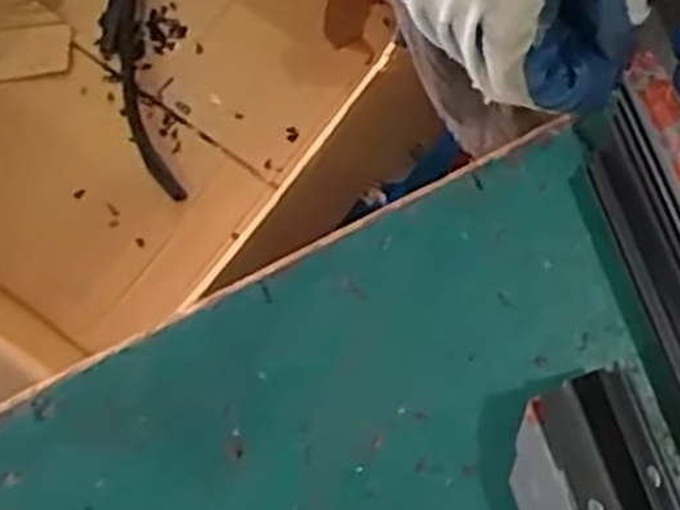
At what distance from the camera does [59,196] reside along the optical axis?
1.27 metres

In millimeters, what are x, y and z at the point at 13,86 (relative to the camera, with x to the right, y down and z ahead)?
(-419, -234, 1332)

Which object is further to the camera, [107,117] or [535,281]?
[107,117]

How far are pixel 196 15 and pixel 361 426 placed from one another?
3.390ft

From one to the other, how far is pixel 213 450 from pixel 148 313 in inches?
33.26

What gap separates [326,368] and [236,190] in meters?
0.87

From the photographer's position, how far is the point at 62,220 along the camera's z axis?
50.20 inches

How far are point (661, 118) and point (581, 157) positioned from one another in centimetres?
7.6

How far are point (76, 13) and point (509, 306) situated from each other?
111.4 centimetres

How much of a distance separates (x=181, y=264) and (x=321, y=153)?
1.074 feet

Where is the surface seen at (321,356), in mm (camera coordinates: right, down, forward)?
(-4, 41, 401)

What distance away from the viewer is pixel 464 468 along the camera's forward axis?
1.239 ft

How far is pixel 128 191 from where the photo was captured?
1.30 metres

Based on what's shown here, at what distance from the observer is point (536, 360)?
1.250ft

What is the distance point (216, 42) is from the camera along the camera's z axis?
130.3 centimetres

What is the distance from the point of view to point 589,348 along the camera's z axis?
14.77 inches

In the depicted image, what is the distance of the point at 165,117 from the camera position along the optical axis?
4.194ft

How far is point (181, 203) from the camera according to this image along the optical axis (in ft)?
4.10

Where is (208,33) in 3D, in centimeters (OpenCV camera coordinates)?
(-17.2, -31.3, 130.6)
